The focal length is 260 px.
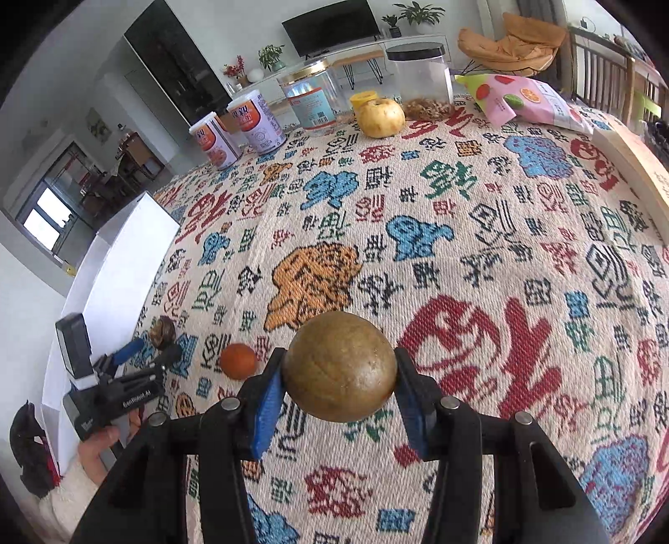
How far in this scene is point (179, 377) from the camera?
23.2cm

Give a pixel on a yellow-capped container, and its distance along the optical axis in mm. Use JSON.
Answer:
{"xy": [362, 98], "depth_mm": 313}

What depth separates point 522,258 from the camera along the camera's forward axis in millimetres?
157

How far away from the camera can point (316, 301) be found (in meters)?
0.22

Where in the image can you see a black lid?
(416, 52)

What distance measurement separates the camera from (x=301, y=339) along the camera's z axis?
101 mm

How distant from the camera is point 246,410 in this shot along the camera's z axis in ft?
0.23

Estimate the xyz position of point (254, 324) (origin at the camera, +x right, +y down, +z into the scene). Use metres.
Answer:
(-0.077, 0.033, 0.228)

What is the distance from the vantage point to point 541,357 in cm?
13.0

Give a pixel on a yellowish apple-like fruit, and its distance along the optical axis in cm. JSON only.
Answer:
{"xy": [381, 117], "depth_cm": 27.8}

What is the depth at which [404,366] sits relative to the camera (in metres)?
0.10

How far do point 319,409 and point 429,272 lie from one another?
134mm

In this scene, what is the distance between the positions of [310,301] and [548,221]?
231 millimetres

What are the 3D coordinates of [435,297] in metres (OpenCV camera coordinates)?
(0.071, 0.007, 0.180)

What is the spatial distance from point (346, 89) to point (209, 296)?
2.46 m

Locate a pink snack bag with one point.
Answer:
(527, 103)

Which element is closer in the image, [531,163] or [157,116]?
[531,163]

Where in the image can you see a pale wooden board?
(640, 161)

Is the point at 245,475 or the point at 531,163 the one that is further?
the point at 531,163

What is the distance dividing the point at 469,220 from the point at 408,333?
0.377ft

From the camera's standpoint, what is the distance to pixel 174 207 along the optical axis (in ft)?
1.57

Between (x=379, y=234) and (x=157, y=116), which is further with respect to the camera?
(x=157, y=116)

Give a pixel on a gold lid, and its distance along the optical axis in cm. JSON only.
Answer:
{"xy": [307, 70], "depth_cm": 27.9}
